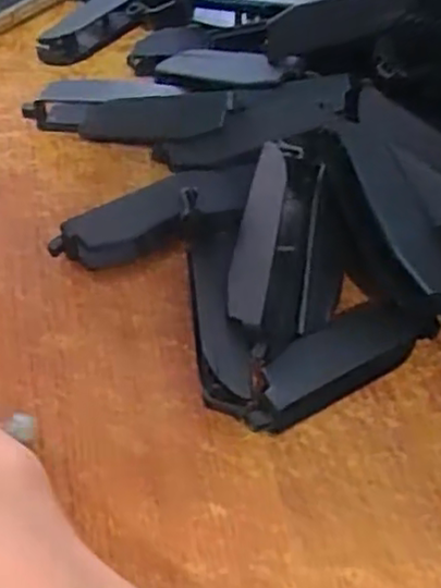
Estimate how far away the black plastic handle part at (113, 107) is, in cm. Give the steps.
Edge pixels: (22, 108), (230, 108)
Actual size ≈ 8.9 cm
Size in the image = 230 − 22 = 208 px
Focal length ≈ 740 px
Distance = focal length × actual size / size in the image = 740 × 8.9 / 208 = 31.7 cm
